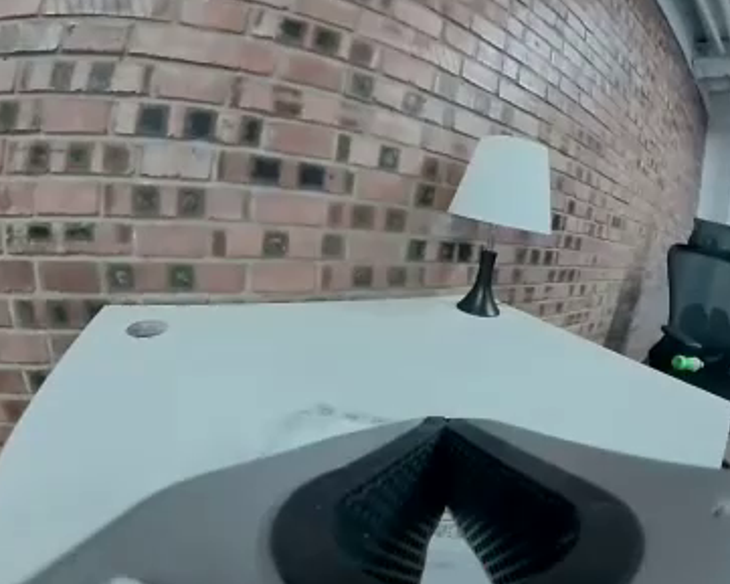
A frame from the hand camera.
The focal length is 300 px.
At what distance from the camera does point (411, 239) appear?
Close to 629 millimeters.
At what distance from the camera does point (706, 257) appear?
Close to 823 millimeters.
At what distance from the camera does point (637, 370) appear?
Close to 376 millimeters.
